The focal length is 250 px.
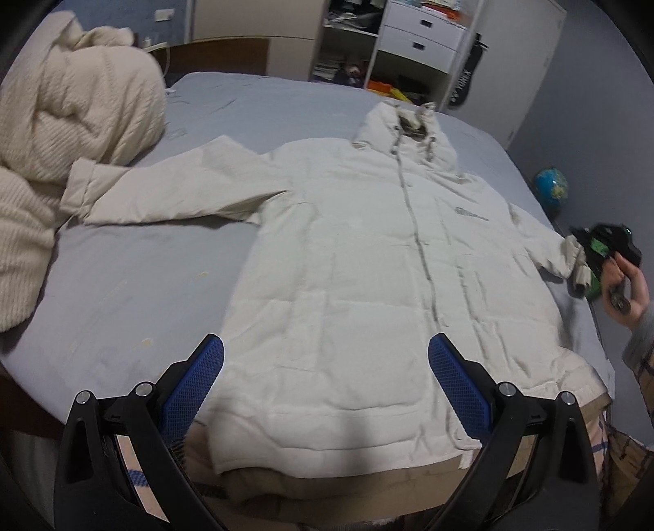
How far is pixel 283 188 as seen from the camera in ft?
1.129

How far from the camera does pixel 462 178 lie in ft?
1.634

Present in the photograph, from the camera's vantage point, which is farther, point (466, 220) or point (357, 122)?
point (357, 122)

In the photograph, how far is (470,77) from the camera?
4.578 feet

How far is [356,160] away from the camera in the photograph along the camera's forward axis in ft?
1.463

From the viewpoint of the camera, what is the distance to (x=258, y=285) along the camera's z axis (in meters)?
0.252

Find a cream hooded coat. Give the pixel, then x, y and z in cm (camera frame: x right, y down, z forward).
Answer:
(368, 286), at (4.6, 2.2, 28.1)

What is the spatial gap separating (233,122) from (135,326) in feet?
1.878

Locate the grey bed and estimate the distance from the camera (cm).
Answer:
[135, 278], 25.7 cm

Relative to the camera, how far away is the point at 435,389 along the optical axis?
0.705ft

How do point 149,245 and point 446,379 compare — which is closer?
point 446,379

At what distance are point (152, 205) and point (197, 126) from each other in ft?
1.235

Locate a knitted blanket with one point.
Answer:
(61, 122)

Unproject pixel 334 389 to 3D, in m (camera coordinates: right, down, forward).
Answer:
(0.007, 0.105, 0.195)

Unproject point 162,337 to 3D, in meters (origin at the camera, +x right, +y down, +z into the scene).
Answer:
(-0.182, 0.078, 0.225)

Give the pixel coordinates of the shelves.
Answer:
(408, 36)

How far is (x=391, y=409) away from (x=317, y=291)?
0.141 m

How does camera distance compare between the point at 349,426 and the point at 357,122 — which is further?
the point at 357,122

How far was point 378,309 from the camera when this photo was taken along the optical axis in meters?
0.264

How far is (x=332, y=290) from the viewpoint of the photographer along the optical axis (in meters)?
0.267

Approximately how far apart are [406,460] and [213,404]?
174 mm
